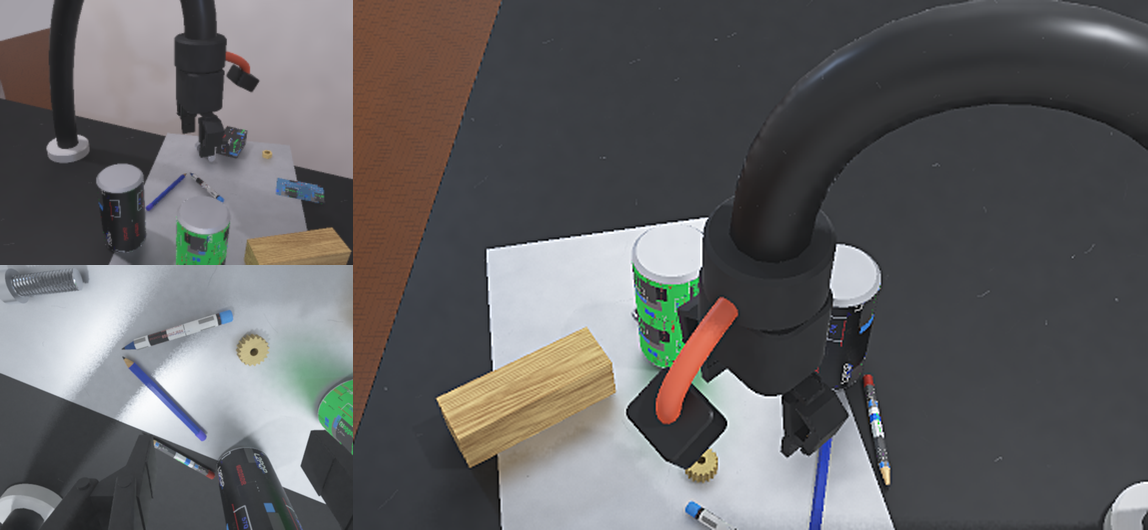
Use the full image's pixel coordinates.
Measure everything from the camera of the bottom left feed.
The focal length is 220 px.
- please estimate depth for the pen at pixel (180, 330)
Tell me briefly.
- Approximately 19.2 cm.
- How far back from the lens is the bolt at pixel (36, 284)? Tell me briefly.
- About 16.8 cm from the camera.
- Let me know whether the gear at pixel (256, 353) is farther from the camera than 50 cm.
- No.
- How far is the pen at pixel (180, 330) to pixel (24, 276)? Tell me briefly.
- Best guess: 12.6 cm.
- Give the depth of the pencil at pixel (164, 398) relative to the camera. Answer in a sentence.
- I'd say 22.6 cm.
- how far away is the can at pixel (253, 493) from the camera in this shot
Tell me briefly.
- Close to 20.6 cm.
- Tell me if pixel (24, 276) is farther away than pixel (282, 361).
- No.
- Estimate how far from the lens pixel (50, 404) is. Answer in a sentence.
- I'd estimate 24.2 cm.
